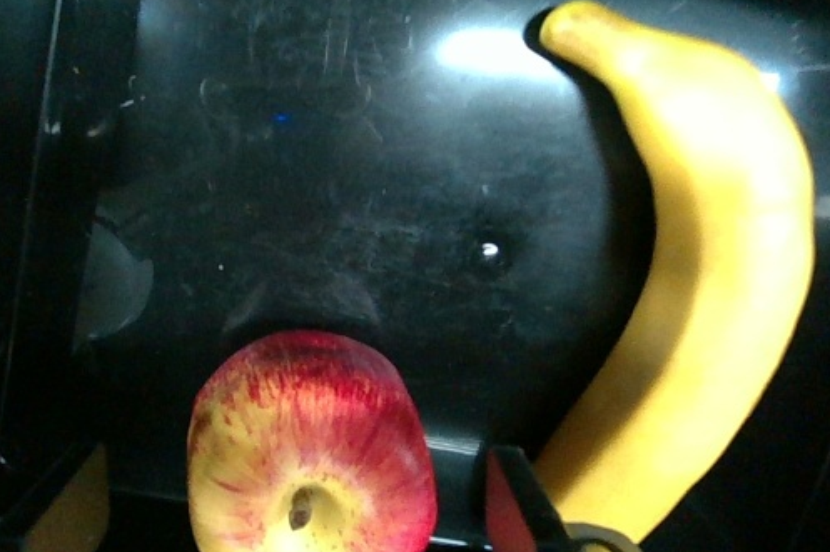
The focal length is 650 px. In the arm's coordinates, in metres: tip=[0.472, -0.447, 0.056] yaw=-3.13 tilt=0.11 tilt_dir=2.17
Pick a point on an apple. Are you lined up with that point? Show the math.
Apple: at (309, 471)
Spot straight below the gripper: (297, 481)
Error right in the picture ≈ 0.003 m
Error up in the picture ≈ 0.006 m
Picture right, in the arm's axes = (cos(yaw), sin(yaw)) = (cos(-3.13), sin(-3.13)) = (-1.000, -0.012)
Picture up, in the arm's axes = (-sin(yaw), cos(yaw)) = (0.012, -1.000)
Move = error right × picture right + error up × picture up = 0.003 × (-1.000, -0.012) + 0.006 × (0.012, -1.000) = (-0.003, -0.006) m
New position = tip + move = (0.472, -0.447) + (-0.003, -0.006) = (0.469, -0.453) m
Distance to move = √((-0.003)² + (-0.006)²) = 0.007 m
Lined up (within 0.02 m)? 0.007 < 0.02, so yes
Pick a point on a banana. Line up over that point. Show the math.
Banana: at (700, 279)
Spot straight below the gripper: (297, 481)
Error right in the picture ≈ 0.117 m
Error up in the picture ≈ 0.044 m
Picture right, in the arm's axes = (cos(yaw), sin(yaw)) = (cos(-3.13), sin(-3.13)) = (-1.000, -0.012)
Picture up, in the arm's axes = (-sin(yaw), cos(yaw)) = (0.012, -1.000)
Move = error right × picture right + error up × picture up = 0.117 × (-1.000, -0.012) + 0.044 × (0.012, -1.000) = (-0.116, -0.045) m
New position = tip + move = (0.472, -0.447) + (-0.116, -0.045) = (0.356, -0.492) m
Distance to move = √((-0.116)² + (-0.045)²) = 0.124 m
Lined up to begin with (within 0.02 m)? 0.124 ≥ 0.02, so no
